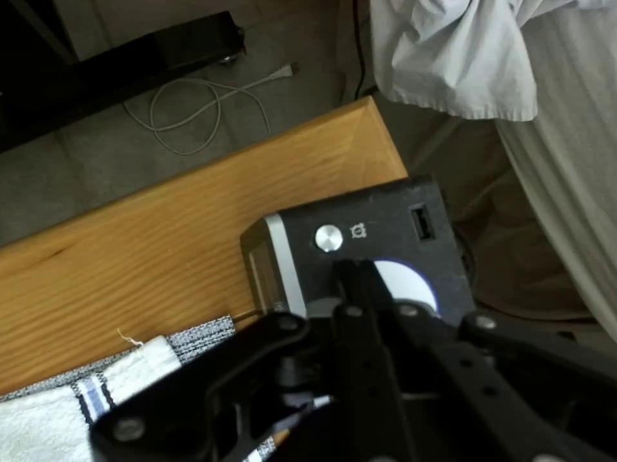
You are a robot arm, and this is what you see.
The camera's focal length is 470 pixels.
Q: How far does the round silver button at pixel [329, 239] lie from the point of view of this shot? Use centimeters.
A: 18.2 cm
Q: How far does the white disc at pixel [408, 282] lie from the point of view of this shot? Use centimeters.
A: 18.1 cm
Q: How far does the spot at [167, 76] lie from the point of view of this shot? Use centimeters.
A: 79.0 cm
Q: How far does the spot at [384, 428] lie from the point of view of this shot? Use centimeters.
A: 7.8 cm
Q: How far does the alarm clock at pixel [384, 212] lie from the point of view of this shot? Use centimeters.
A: 18.5 cm
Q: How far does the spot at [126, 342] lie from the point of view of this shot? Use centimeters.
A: 23.5 cm
